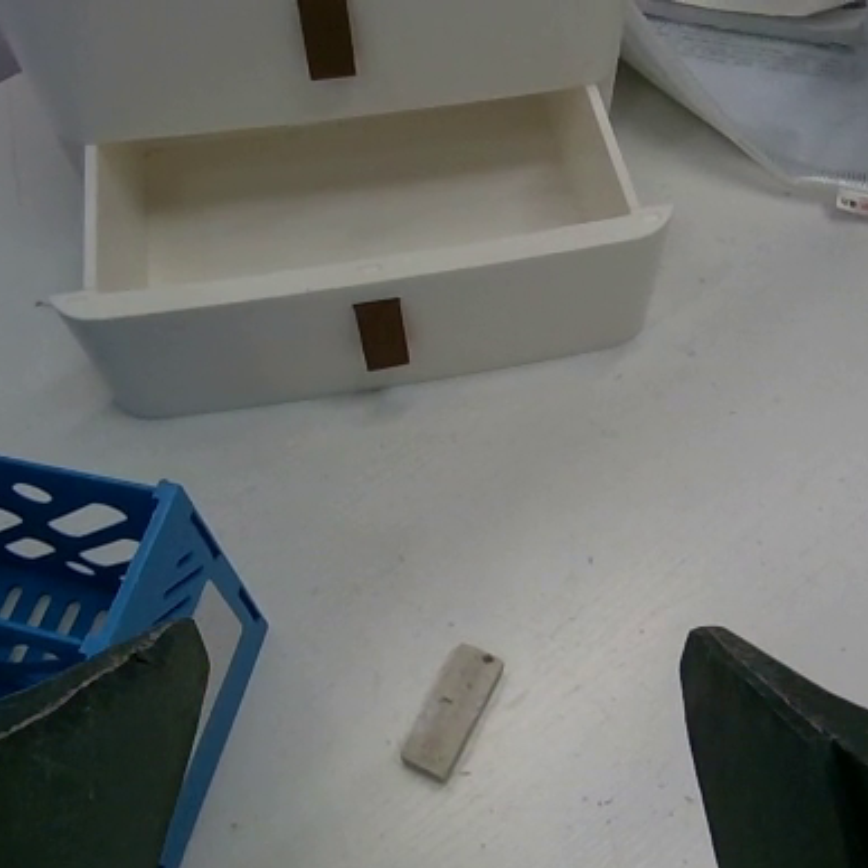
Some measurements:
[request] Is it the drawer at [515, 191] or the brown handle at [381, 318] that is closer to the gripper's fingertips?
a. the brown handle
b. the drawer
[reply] a. the brown handle
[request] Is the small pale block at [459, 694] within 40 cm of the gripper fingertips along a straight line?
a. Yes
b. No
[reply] a. Yes
